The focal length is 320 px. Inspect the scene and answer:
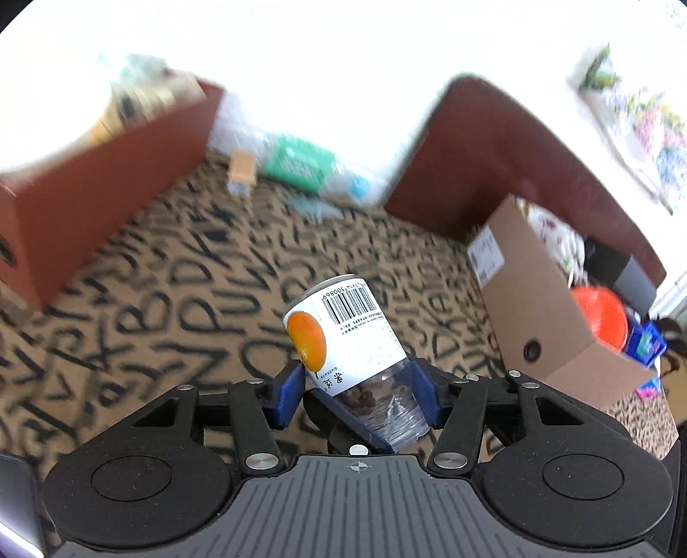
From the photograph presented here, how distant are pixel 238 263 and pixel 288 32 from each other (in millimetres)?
292

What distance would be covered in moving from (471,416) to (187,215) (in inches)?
11.72

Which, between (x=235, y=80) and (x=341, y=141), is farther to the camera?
(x=341, y=141)

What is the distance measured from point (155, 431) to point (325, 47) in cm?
41.5

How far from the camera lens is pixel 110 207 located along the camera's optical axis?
0.633 ft

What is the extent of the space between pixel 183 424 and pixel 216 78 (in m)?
0.419

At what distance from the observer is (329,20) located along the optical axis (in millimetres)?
283

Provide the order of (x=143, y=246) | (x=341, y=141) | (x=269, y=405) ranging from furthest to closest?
1. (x=341, y=141)
2. (x=143, y=246)
3. (x=269, y=405)

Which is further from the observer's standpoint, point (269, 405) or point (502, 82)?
point (502, 82)

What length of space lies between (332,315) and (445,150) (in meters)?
0.367

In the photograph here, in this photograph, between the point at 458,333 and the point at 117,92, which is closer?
the point at 117,92

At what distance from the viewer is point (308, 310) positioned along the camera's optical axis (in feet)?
0.439

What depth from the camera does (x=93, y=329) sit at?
164 millimetres

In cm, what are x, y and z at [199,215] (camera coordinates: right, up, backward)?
(-15.4, 7.4, -28.4)

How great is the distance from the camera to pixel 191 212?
11.08 inches

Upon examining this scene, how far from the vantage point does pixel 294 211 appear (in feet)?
1.165

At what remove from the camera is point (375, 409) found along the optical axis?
12.6cm

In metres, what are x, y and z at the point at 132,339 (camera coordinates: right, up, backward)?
(-0.150, -0.033, -0.176)

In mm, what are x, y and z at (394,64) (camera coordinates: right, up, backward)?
(49, 285, -330)

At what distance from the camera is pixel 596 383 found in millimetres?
302

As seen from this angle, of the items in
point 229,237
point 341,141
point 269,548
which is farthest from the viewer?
point 341,141

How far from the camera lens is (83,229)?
166 mm

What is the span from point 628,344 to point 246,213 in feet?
1.663
